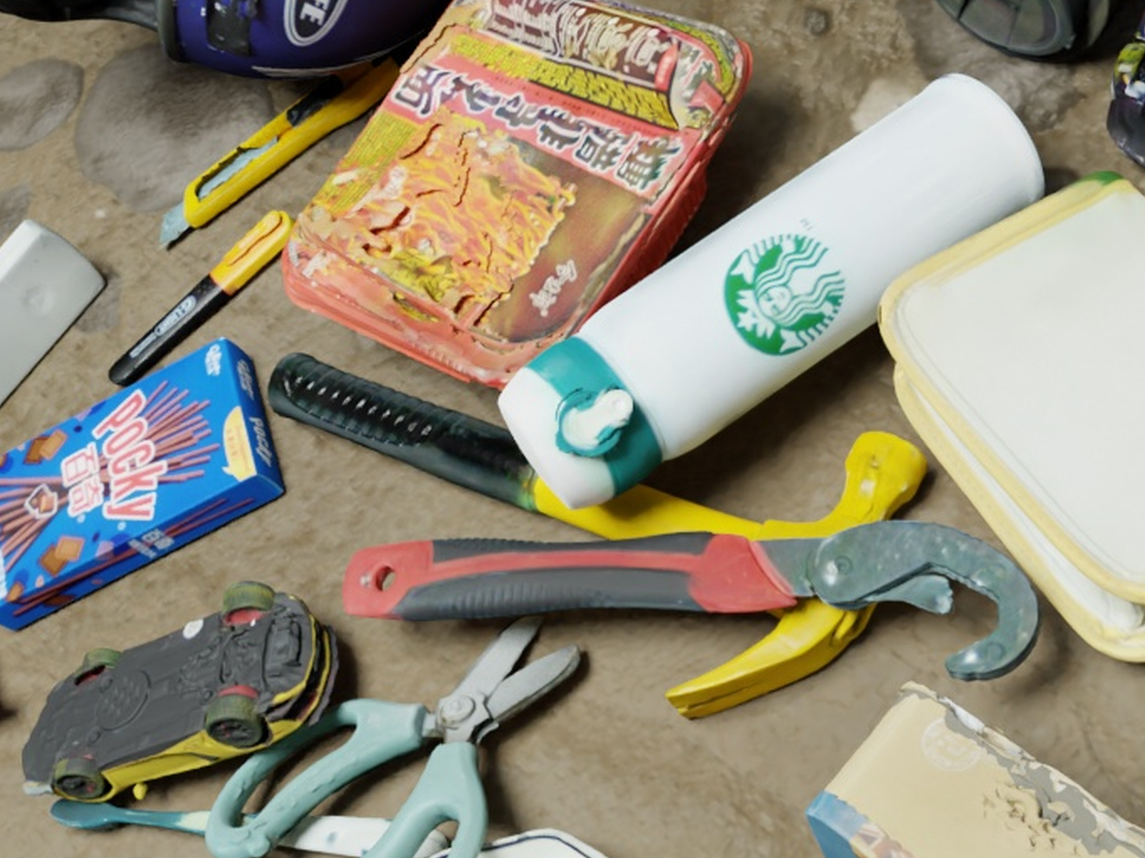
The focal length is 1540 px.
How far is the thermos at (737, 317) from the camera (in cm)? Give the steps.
Edges: (527, 459), (1022, 121)
Actual span across the view ≈ 23.1 cm
Span in pixels = √((1022 - 527)² + (459 - 121)²) = 599 px
Distance from the camera = focal length · actual span / span in pixels = 1540 · 23.1 / 599 = 59.4 cm
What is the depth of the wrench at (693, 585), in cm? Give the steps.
Edges: (354, 554), (1040, 625)
Actual span across the view ≈ 25.9 cm
Span in pixels = √((1040 - 354)² + (625 - 554)²) = 690 px
Distance from the camera = focal length · actual span / span in pixels = 1540 · 25.9 / 690 = 57.8 cm
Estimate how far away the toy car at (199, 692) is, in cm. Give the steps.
Edges: (23, 774), (331, 630)
Actual span across the view ≈ 14.6 cm
Span in pixels = √((331 - 23)² + (774 - 630)²) = 340 px
Distance from the camera = focal length · actual span / span in pixels = 1540 · 14.6 / 340 = 66.1 cm
